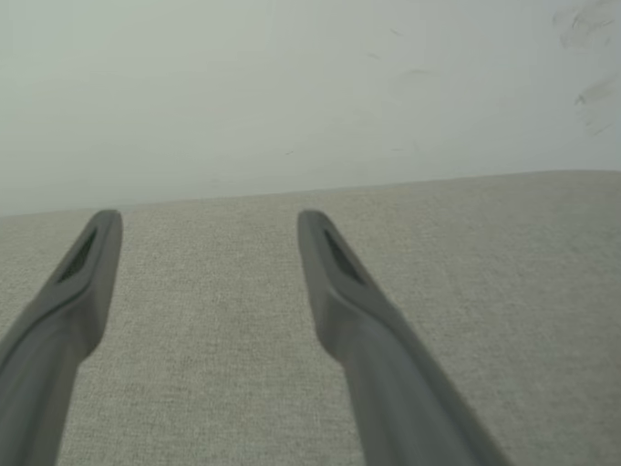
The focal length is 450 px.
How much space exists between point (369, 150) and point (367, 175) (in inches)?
1.41

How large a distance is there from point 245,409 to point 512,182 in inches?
13.59

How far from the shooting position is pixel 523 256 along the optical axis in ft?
1.158

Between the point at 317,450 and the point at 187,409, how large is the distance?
7.0 centimetres

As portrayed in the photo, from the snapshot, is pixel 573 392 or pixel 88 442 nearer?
pixel 88 442

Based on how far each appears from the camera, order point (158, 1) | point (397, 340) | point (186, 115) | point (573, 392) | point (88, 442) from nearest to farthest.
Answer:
1. point (397, 340)
2. point (88, 442)
3. point (573, 392)
4. point (158, 1)
5. point (186, 115)

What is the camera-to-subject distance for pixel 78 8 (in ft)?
1.582

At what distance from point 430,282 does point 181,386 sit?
0.178 meters

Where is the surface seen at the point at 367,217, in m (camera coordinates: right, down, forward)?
(0.048, -0.014, 0.408)

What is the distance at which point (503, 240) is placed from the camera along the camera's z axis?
0.372 metres

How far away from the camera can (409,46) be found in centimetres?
55.1

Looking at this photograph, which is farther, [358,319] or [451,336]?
[451,336]

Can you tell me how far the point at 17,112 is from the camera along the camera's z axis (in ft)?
1.776

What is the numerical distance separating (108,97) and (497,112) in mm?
500

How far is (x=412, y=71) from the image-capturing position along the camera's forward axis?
567mm

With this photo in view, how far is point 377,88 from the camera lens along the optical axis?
0.573 m

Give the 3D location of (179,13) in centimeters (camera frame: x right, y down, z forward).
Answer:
(-15.5, -26.7, 50.0)

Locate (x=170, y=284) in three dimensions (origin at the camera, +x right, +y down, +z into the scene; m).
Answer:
(-0.105, 0.040, 0.326)

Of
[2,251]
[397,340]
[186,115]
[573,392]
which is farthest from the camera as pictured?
[186,115]

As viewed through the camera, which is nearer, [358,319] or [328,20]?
[358,319]

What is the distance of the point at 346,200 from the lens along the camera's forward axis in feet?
1.456

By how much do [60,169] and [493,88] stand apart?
0.590 m

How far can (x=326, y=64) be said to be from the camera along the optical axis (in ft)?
1.810
